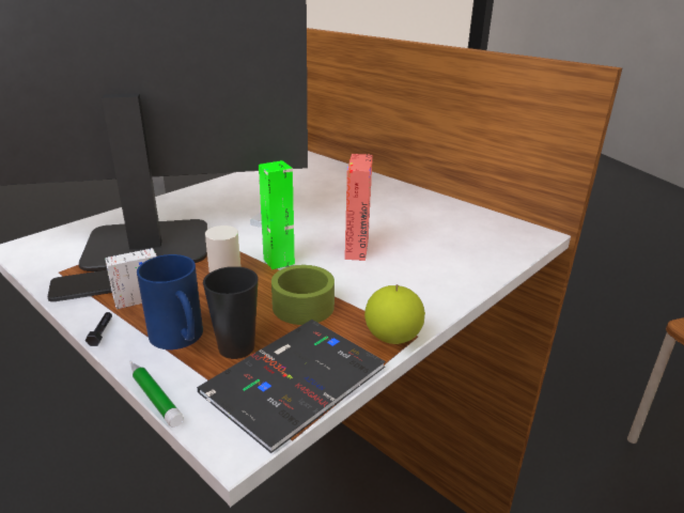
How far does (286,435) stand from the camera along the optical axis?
2.032 ft

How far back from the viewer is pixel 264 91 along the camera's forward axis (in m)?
0.934

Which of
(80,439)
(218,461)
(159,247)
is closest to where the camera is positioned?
(218,461)

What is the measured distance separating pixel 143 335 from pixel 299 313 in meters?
0.227

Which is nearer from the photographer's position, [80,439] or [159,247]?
[159,247]

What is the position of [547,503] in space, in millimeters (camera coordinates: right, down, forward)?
(596, 718, 1637)

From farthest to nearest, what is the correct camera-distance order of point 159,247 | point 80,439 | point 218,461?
1. point 80,439
2. point 159,247
3. point 218,461

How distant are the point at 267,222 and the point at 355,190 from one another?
15.6 cm

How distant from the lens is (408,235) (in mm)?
1089

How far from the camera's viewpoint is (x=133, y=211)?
3.143 ft

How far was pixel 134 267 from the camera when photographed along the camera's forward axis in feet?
2.707

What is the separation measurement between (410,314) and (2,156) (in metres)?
0.710

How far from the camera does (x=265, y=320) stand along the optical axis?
827mm

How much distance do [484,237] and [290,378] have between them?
0.551 meters

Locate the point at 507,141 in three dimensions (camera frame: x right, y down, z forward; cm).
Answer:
(33.0, -23.0, 112.6)

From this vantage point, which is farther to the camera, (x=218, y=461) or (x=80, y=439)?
(x=80, y=439)

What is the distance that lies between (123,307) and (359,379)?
39.4cm

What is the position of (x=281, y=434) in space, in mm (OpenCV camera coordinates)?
(-68, 199, 620)

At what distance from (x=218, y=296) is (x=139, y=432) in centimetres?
135.8

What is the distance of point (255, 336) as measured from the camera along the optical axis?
792mm

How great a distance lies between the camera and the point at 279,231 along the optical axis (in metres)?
0.930

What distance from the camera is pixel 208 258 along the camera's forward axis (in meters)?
0.899
